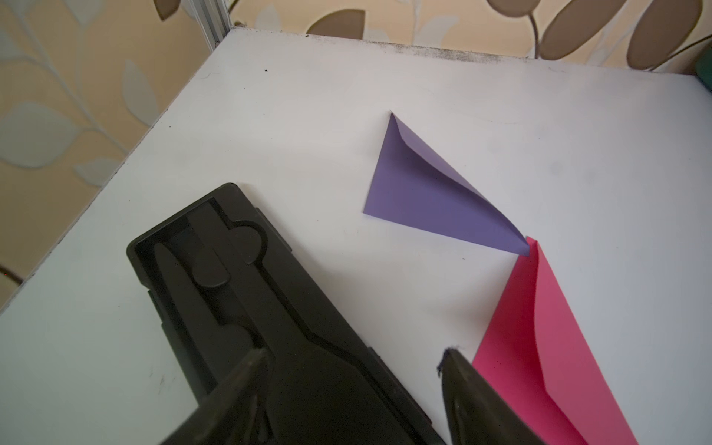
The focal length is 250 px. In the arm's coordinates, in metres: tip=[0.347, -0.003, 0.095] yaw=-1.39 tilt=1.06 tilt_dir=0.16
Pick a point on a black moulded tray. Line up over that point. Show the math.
Black moulded tray: pixel (325, 376)
Going straight down, the gripper lands at: (350, 375)
Offset right in the image: about -0.016 m
Offset up in the image: about 0.000 m
Image right, in the arm's axes = (cos(yaw), sin(yaw)) = (cos(-1.39), sin(-1.39)) = (0.180, -0.984)
Image up, in the arm's axes = (-sin(yaw), cos(yaw)) = (0.984, 0.180)
Move = offset right * image right + offset up * image up = -0.016 * (0.180, -0.984) + 0.000 * (0.984, 0.180) = (-0.003, 0.016) m
Goal = tip + move = (0.347, -0.003) + (-0.003, 0.016) = (0.344, 0.013) m
Length of the move = sqrt((-0.003)^2 + 0.016^2) = 0.016 m
Lined up to begin with (within 0.02 m)? 0.016 < 0.02, so yes
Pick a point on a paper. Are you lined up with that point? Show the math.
Paper: pixel (515, 363)
Going straight down, the gripper lands at: (350, 375)
Offset right in the image: about 0.113 m
Offset up in the image: about 0.007 m
Image right, in the arm's axes = (cos(yaw), sin(yaw)) = (cos(-1.39), sin(-1.39)) = (0.180, -0.984)
Image up, in the arm's axes = (-sin(yaw), cos(yaw)) = (0.984, 0.180)
Move = offset right * image right + offset up * image up = 0.113 * (0.180, -0.984) + 0.007 * (0.984, 0.180) = (0.027, -0.110) m
Goal = tip + move = (0.347, -0.003) + (0.027, -0.110) = (0.374, -0.113) m
Length of the move = sqrt(0.027^2 + (-0.110)^2) = 0.113 m
Lined up (within 0.02 m)? 0.113 >= 0.02, so no
